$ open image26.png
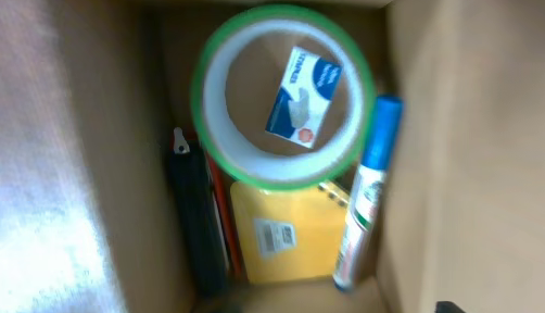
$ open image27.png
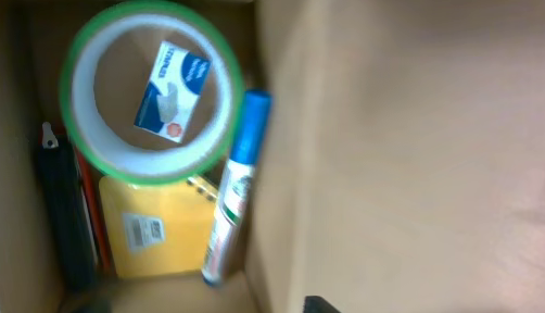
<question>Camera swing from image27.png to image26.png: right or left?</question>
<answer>left</answer>
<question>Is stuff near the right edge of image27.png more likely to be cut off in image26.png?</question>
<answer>yes</answer>
